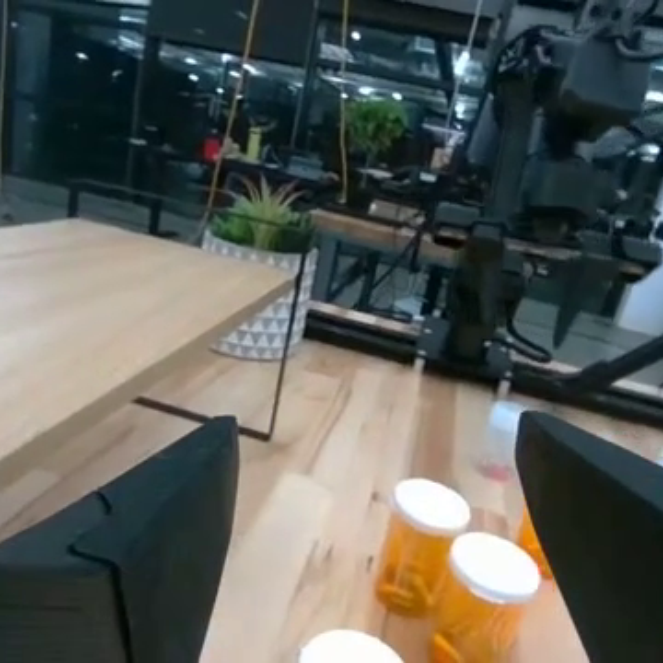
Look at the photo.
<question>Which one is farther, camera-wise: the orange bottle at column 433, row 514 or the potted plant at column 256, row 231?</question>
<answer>potted plant</answer>
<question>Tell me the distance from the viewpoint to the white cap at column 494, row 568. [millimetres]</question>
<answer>297</answer>
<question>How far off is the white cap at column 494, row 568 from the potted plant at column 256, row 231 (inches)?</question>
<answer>18.2</answer>
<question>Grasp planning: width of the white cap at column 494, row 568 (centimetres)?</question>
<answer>4.4</answer>
